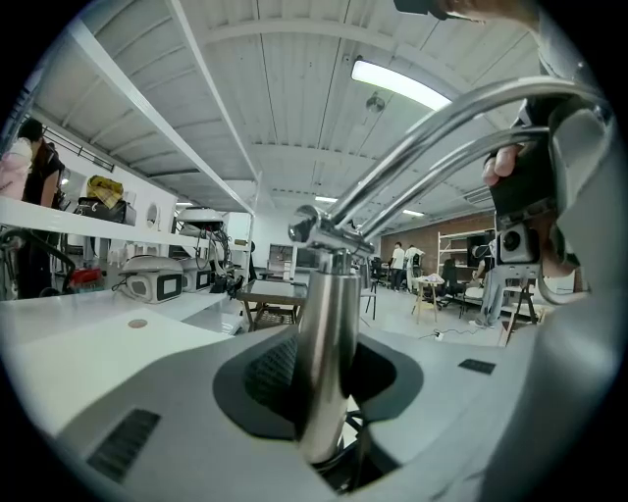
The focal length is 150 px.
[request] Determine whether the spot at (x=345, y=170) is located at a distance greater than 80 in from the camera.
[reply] Yep.
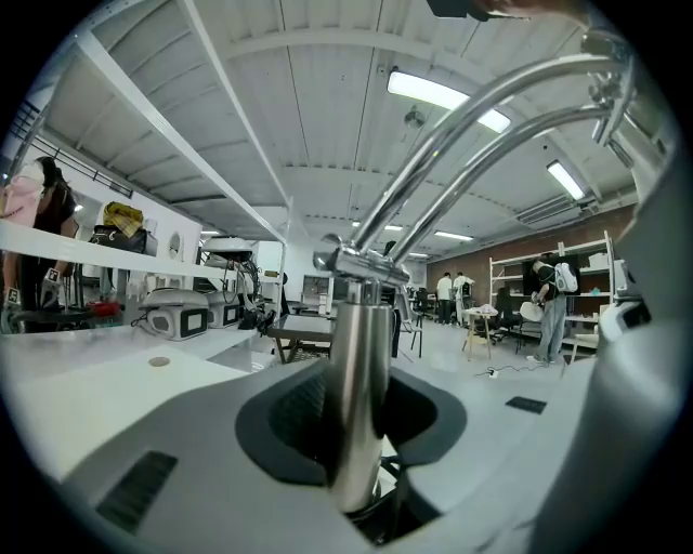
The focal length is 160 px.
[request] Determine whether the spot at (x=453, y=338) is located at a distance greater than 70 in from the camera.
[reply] Yep.
